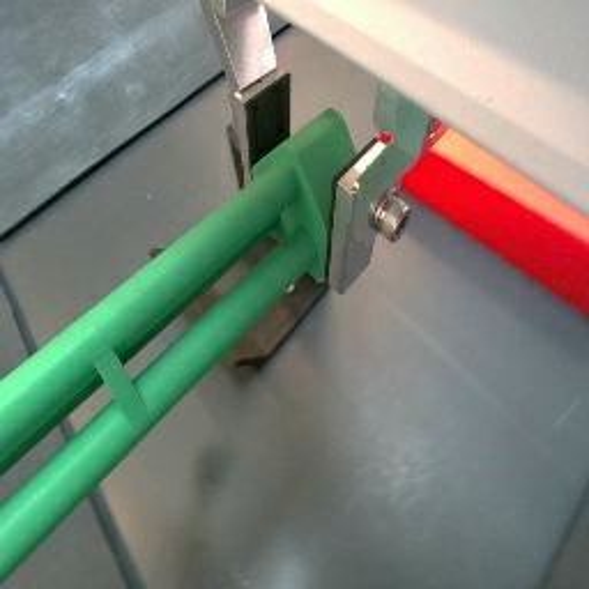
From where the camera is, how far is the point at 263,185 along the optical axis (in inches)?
4.88

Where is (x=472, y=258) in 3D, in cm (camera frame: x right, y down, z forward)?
(16.6, -2.4, 32.1)

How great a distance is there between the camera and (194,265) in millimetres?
111

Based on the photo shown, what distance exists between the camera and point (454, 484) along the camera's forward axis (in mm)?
245

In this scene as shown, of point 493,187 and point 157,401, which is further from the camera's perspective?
point 493,187

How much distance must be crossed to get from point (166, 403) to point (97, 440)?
2.0cm

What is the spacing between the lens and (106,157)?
1.407 ft

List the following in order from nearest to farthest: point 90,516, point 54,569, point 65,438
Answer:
1. point 54,569
2. point 90,516
3. point 65,438

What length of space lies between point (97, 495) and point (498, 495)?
28.4 cm

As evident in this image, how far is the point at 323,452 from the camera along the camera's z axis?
26.3cm

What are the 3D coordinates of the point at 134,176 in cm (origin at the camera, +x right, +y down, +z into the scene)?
(-17.8, -10.3, 41.5)

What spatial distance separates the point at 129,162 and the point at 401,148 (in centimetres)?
39.4

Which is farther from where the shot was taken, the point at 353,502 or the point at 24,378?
the point at 353,502

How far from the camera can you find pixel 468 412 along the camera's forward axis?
26.4 centimetres

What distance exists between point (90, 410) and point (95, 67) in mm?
307

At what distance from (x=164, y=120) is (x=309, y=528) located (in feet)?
1.299

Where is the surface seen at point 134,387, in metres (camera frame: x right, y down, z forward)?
(-0.044, 0.020, 0.104)

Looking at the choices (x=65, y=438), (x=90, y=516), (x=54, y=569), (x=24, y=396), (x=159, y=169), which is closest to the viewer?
(x=24, y=396)

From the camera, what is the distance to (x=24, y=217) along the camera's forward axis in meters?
0.394

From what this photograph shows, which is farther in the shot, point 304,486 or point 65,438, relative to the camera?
point 65,438

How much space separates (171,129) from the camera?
0.445 meters

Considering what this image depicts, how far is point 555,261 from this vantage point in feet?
0.925

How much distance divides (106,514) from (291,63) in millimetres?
440
